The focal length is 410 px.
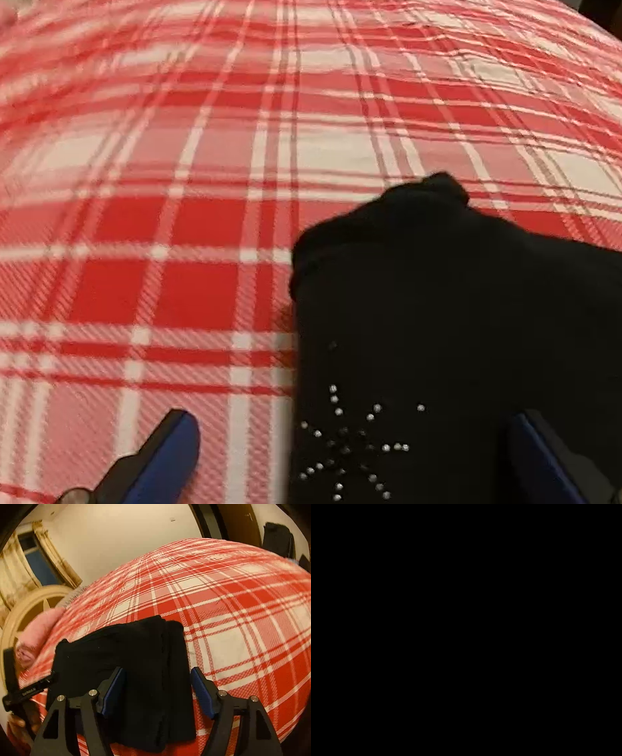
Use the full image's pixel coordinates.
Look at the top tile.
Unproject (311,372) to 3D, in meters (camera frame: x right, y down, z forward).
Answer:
(0.000, 0.033, 0.108)

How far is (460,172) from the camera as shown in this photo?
8.50 inches

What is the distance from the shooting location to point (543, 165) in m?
0.227

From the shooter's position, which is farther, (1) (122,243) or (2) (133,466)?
(1) (122,243)

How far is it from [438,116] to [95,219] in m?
0.222

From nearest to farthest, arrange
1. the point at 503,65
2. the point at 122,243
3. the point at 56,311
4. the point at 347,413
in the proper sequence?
the point at 347,413
the point at 56,311
the point at 122,243
the point at 503,65

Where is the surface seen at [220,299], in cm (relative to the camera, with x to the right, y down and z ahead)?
(-3.4, 1.7, 15.2)

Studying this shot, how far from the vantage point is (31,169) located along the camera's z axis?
0.208 m

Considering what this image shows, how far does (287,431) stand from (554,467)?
8.0cm

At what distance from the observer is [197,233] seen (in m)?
0.175

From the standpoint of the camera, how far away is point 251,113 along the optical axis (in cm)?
25.0

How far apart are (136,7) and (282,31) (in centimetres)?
27.8

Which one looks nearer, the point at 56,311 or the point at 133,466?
the point at 133,466

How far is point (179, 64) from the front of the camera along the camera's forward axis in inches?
12.19

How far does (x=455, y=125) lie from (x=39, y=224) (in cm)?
25.7

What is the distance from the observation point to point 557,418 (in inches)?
3.72

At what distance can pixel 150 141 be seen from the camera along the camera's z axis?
222mm
